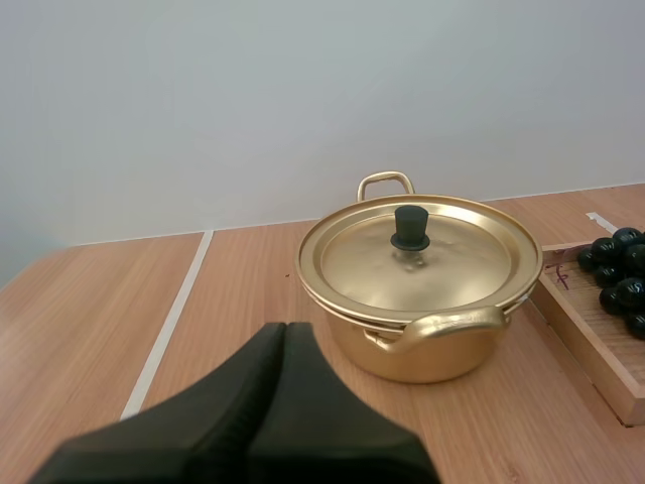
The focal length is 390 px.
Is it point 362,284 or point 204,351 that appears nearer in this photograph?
point 362,284

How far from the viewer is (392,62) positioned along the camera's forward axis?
40.7cm

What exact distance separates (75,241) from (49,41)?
0.235 m

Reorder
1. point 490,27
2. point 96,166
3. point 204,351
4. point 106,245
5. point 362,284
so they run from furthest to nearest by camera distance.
1. point 106,245
2. point 96,166
3. point 490,27
4. point 204,351
5. point 362,284

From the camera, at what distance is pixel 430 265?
10.18 inches

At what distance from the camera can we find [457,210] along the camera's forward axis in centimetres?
32.9

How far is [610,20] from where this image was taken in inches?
15.54

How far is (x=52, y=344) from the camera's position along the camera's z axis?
33.8 centimetres

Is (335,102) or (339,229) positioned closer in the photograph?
(339,229)

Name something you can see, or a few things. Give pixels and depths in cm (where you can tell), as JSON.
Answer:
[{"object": "round golden metal pot", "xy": [418, 349]}, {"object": "wooden table", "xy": [92, 304], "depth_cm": 38.5}]

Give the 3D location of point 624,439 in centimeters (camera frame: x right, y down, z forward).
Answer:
(16.8, 11.3, 22.2)

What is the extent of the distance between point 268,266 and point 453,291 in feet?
0.732

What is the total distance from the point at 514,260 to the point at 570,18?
29.8 centimetres

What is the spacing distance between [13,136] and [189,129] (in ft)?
0.636

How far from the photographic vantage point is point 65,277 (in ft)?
1.424

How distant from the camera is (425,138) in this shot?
450 mm

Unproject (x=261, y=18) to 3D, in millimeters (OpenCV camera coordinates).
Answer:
(-67, -218, 382)

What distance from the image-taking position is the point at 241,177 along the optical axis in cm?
46.6
